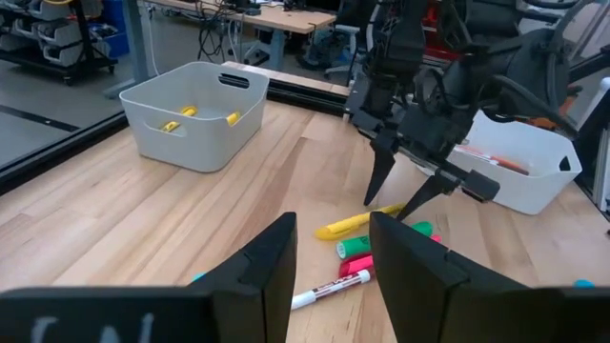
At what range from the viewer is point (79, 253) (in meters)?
0.280

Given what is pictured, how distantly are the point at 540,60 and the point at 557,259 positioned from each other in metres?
0.244

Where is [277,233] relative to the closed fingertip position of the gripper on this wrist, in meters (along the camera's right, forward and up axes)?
(-0.018, -0.023, 0.002)

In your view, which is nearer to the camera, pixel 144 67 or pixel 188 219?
pixel 188 219

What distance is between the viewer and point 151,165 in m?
0.404

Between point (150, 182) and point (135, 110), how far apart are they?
0.289ft

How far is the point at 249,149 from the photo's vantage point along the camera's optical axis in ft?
1.538

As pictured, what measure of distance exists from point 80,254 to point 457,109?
0.378 m

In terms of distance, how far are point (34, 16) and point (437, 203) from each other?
2.973m

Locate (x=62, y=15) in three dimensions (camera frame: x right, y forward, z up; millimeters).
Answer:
(-1821, 2270, 1178)

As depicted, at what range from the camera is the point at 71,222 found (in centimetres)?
30.7

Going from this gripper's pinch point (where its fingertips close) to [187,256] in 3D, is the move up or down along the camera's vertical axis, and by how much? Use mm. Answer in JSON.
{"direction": "down", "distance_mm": 60}

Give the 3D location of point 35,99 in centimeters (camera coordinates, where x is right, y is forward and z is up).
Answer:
(-199.1, 223.6, 54.7)

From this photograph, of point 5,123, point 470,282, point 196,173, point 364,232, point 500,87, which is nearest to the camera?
point 470,282

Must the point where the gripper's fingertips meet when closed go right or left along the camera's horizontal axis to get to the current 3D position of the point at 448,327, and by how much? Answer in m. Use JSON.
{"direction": "right", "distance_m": 0.017}

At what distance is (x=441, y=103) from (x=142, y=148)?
14.41 inches

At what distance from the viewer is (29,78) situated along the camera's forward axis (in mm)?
2495

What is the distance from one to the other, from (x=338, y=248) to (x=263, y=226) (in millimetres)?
86

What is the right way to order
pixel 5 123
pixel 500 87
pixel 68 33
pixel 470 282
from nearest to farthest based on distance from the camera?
pixel 470 282 → pixel 500 87 → pixel 5 123 → pixel 68 33

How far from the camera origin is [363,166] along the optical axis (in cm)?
47.6

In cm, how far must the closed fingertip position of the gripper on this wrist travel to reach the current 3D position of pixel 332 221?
25.8

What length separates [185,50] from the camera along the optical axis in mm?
3051

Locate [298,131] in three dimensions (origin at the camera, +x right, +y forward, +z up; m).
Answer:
(-0.015, 0.539, 0.075)

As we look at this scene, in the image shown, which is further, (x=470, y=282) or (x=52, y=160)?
(x=52, y=160)

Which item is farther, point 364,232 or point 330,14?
point 330,14

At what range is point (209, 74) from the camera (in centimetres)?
52.6

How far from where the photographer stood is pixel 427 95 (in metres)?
0.309
